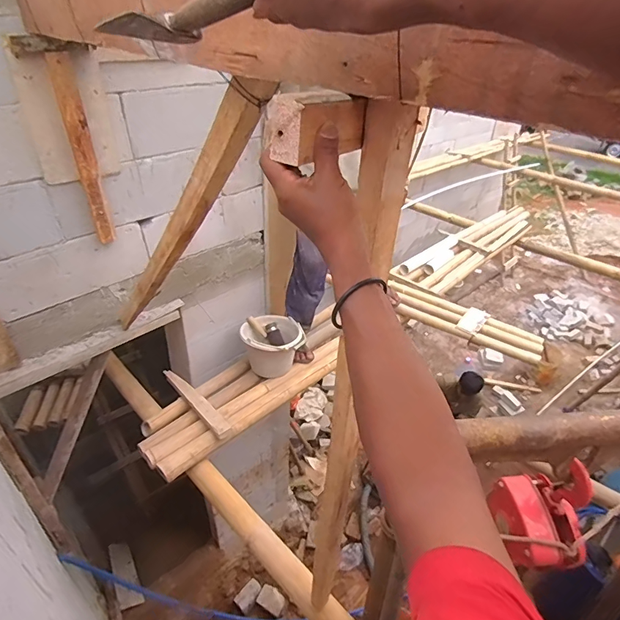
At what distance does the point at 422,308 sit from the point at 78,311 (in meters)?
1.697

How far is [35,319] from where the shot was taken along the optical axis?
1343 millimetres

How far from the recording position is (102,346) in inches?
59.63

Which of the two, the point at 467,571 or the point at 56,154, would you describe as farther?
the point at 56,154

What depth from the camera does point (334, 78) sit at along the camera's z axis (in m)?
0.409

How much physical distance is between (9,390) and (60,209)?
1.989ft

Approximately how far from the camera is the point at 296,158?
15.04 inches

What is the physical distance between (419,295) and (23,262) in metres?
1.911

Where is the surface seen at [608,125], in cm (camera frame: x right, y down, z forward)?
(19.0, -11.7, 26.5)

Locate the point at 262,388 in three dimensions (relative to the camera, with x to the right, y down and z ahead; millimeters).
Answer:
(-209, 346, 1838)

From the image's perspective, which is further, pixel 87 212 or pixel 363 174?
pixel 87 212

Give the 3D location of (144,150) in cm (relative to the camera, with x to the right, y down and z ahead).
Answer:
(-55.9, -53.9, 140.3)

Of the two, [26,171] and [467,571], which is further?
[26,171]

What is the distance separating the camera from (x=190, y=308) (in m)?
1.741

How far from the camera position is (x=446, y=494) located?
0.982ft

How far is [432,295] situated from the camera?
2.435 metres

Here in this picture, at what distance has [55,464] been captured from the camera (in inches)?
68.81

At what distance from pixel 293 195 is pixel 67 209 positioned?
1178 millimetres

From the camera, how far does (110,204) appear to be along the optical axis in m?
1.348

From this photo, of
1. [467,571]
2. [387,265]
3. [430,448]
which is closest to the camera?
[467,571]

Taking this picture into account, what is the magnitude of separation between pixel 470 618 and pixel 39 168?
1417 millimetres

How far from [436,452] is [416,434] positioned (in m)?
0.019

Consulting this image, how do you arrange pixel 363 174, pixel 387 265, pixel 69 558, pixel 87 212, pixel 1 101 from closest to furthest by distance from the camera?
1. pixel 363 174
2. pixel 387 265
3. pixel 1 101
4. pixel 87 212
5. pixel 69 558
